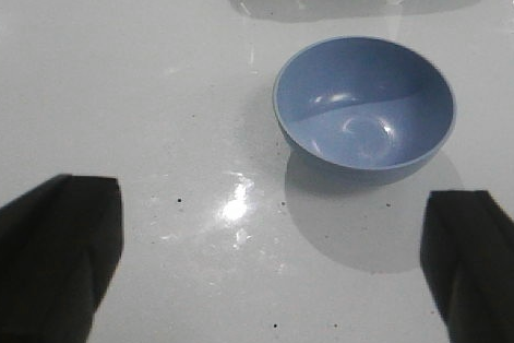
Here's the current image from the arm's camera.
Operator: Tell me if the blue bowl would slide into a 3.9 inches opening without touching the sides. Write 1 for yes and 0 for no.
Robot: 0
